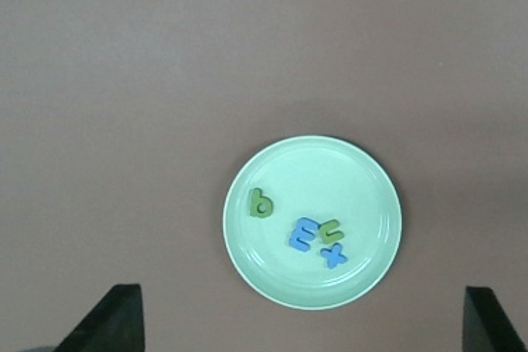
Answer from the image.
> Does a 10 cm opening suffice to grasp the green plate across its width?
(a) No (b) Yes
(a) No
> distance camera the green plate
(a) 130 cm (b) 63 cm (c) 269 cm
(b) 63 cm
